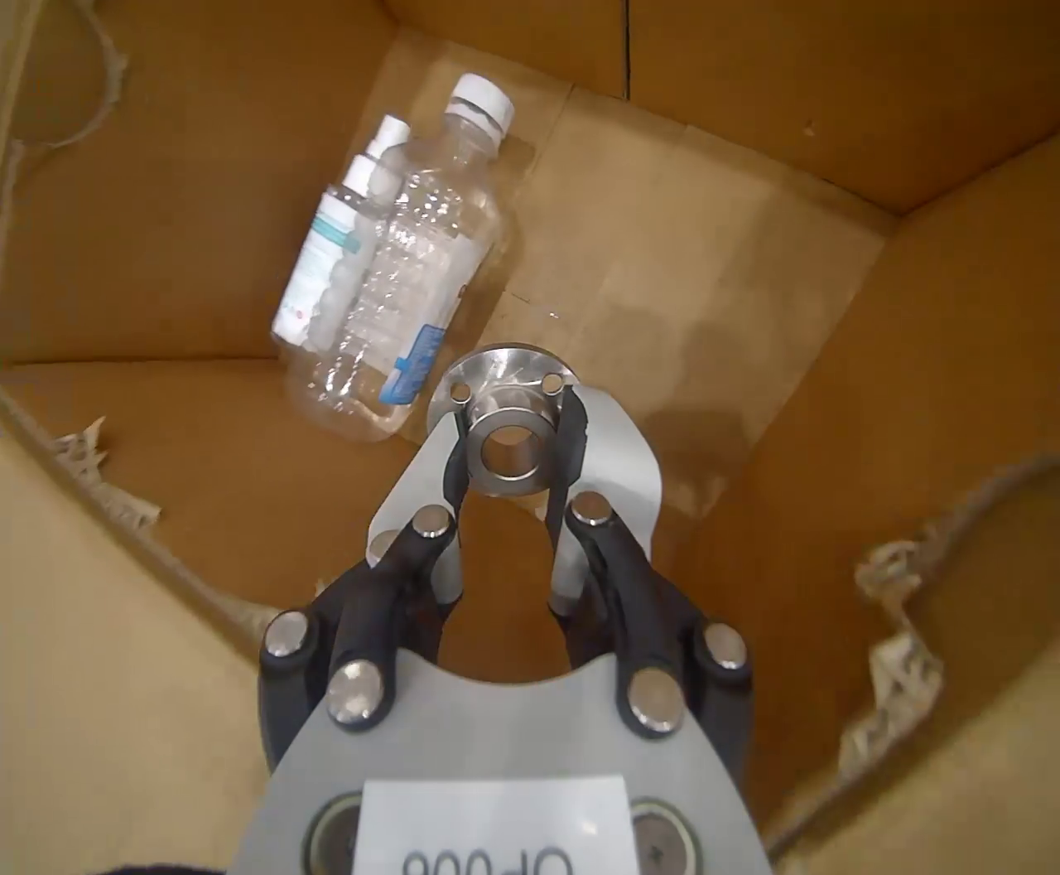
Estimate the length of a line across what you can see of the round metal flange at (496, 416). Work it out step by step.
Actual size ≈ 4.9 cm
Endpoints: (477, 490), (516, 343)
Size in pixels = √((516 - 477)² + (490 - 343)²) = 152 px
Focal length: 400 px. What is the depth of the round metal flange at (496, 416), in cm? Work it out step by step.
Depth = focal length · actual size / size in pixels = 400 · 4.9 / 152 = 12.9 cm
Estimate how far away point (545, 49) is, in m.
0.184
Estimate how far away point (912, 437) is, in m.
0.101
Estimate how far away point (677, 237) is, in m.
0.196
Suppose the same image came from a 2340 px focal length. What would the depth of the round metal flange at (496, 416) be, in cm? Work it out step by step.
Depth = focal length · actual size / size in pixels = 2340 · 4.9 / 152 = 75.4 cm
